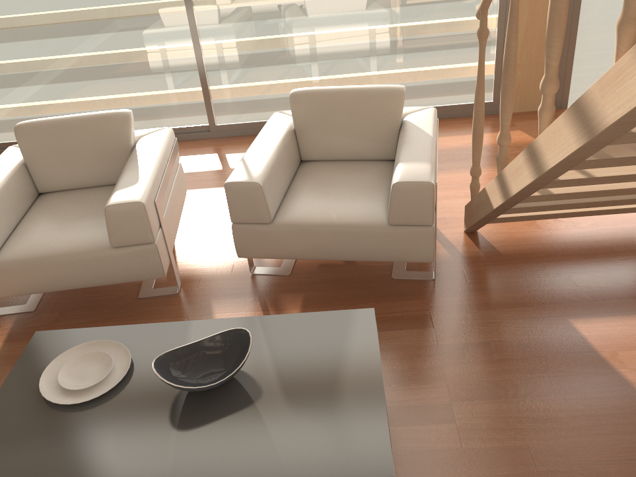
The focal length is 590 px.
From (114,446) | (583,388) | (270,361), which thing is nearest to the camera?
(114,446)

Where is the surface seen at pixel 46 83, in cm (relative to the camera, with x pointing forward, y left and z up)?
(434, 201, 115)

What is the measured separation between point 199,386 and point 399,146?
1412 millimetres

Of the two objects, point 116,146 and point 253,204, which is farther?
point 116,146

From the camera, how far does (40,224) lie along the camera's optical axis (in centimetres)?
269

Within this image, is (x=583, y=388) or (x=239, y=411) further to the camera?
(x=583, y=388)

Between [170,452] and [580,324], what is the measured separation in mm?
1664

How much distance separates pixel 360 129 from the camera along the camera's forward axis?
114 inches

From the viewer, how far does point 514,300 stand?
2538 millimetres

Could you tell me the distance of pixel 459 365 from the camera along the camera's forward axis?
2.24 meters

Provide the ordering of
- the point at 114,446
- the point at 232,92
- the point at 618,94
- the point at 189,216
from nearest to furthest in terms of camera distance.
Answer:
the point at 618,94 < the point at 114,446 < the point at 189,216 < the point at 232,92

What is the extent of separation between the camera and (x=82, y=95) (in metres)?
4.38

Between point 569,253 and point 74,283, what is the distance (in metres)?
2.28

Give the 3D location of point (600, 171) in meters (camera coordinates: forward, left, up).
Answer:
(2.04, -0.99, 0.23)

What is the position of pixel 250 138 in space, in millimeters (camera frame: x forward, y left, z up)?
(4449, 512, 761)

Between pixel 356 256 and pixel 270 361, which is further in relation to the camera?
pixel 356 256

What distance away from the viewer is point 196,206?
3.57m

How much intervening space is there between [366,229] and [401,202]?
0.20m

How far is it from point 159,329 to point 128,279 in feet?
1.80

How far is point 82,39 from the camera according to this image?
417 cm

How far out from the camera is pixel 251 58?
4.21 m

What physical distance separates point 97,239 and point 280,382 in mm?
1187

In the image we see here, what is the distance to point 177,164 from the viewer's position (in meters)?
3.17
